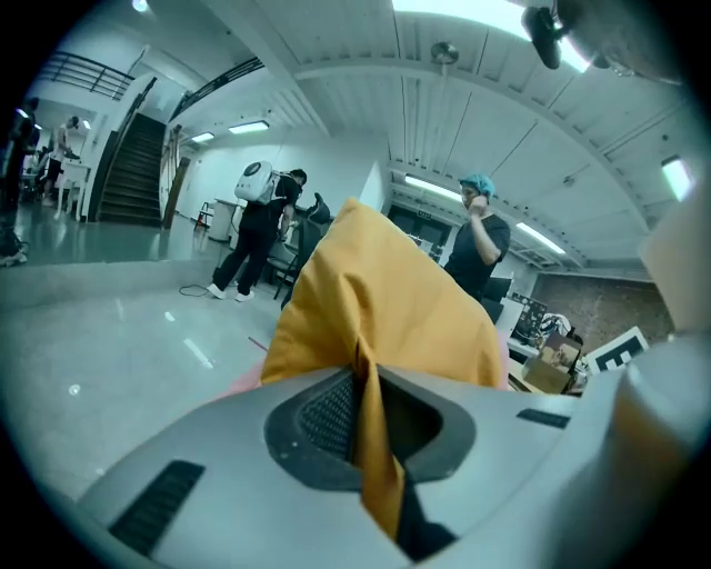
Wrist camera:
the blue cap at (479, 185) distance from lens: 0.80 m
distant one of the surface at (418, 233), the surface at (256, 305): The surface at (418, 233)
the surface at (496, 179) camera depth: 1.93 m
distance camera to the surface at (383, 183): 2.98 m
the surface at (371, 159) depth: 2.16 m
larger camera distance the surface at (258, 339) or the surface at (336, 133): The surface at (336, 133)
